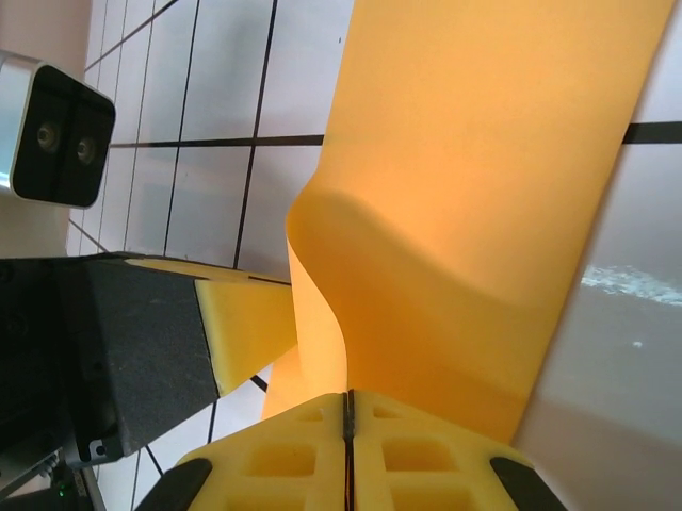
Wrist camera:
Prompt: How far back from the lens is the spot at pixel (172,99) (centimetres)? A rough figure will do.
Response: Roughly 28 cm

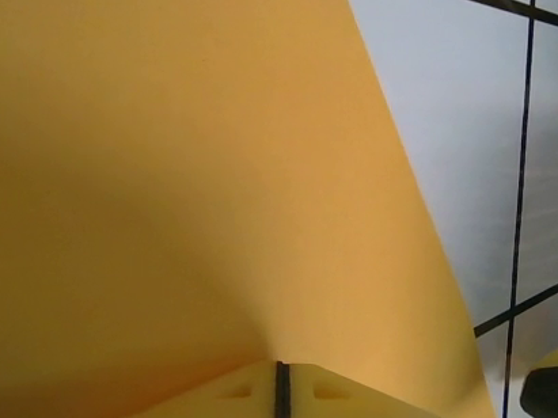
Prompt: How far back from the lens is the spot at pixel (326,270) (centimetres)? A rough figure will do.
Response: Roughly 11 cm

